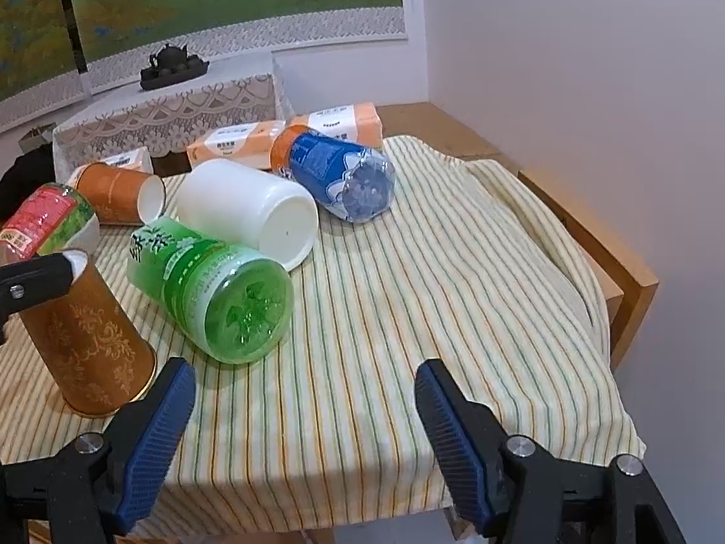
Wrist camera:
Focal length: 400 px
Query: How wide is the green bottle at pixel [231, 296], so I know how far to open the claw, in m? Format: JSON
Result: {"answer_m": 0.055}
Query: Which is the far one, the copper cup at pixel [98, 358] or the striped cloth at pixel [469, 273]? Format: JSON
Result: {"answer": "striped cloth"}
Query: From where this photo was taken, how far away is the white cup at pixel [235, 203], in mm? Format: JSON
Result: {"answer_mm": 271}
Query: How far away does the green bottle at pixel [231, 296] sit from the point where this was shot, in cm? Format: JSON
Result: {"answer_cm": 20.4}
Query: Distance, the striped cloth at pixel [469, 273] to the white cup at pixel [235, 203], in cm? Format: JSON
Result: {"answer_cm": 17.3}
